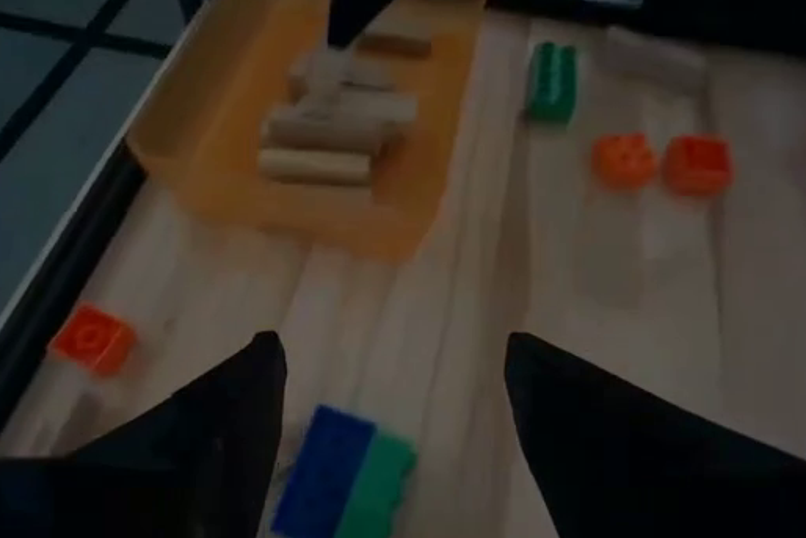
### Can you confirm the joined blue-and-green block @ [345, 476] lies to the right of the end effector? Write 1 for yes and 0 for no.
0

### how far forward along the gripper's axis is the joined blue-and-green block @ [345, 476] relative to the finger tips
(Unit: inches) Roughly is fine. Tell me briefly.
About 4 in.

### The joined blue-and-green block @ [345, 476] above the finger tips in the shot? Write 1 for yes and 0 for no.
0.

